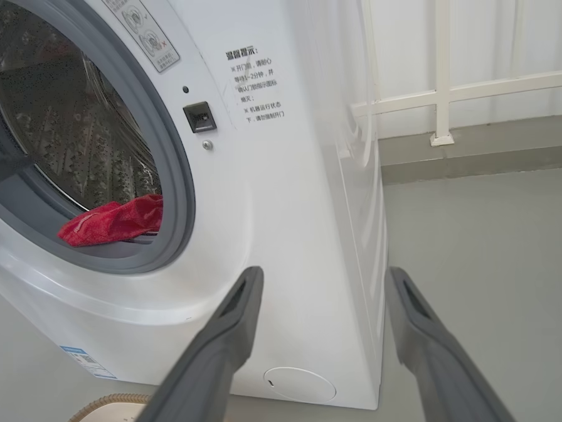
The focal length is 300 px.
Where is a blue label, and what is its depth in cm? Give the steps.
Pixel: (85, 363)
Edges: (67, 346), (108, 379)
Size in the image = sqrt((108 - 67)^2 + (379 - 346)^2) = 53 px
Real size ≈ 10.4 cm
Depth = focal length * real size / size in the image = 300 * 10.4 / 53 = 58.9 cm
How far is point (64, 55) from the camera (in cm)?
50.5
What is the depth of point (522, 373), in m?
0.438
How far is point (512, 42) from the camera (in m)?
0.829
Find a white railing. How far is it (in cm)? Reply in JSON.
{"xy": [443, 75], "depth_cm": 87.7}
